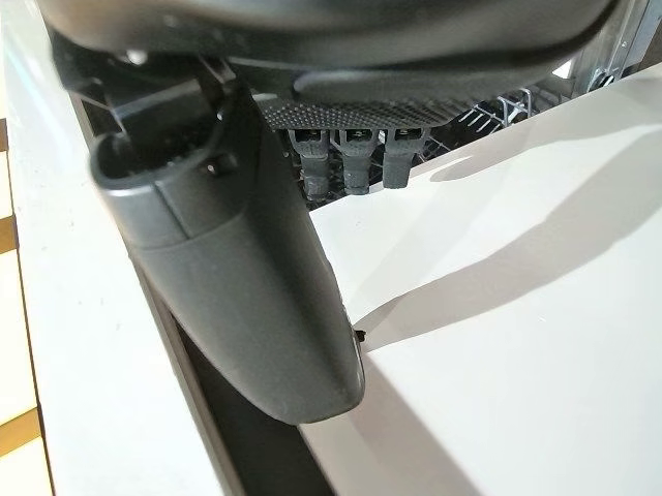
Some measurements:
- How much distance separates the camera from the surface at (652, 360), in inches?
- Around 5.9 inches
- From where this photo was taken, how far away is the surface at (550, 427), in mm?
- Around 121 millimetres
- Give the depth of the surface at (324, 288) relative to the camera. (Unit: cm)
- Around 8.2 centimetres
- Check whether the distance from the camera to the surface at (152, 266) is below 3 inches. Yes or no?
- Yes
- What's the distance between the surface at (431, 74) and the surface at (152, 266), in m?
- Around 0.066 metres
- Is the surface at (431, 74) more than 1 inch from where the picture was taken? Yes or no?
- Yes
